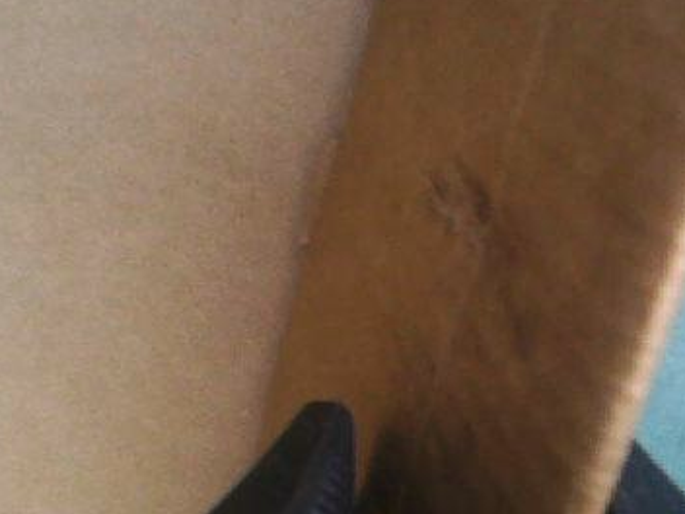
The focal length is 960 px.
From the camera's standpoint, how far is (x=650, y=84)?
0.08m

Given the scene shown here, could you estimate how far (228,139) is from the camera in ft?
0.62

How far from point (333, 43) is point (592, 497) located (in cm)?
11.9

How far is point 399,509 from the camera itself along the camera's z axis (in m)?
0.12

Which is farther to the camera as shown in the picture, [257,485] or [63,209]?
[63,209]

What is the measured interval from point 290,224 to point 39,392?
0.06 metres

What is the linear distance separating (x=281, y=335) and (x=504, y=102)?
0.334 feet

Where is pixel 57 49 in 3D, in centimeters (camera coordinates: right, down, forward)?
(-5.3, -3.9, 18.8)

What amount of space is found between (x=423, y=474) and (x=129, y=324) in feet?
0.34

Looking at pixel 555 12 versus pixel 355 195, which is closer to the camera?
pixel 555 12

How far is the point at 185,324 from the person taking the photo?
0.20 metres

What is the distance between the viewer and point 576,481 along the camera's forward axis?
8.4 cm

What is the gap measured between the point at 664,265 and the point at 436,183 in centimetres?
5.1

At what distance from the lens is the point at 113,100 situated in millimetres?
190

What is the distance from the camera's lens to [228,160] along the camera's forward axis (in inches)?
7.51

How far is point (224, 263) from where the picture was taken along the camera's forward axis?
0.20 m

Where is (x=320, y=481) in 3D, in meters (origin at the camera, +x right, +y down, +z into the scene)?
(-0.002, 0.023, 0.099)

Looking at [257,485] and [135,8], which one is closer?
[257,485]

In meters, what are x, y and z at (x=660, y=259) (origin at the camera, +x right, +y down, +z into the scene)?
(0.026, 0.000, 0.076)

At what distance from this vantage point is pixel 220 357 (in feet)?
0.66

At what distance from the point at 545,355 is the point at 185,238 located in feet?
0.39
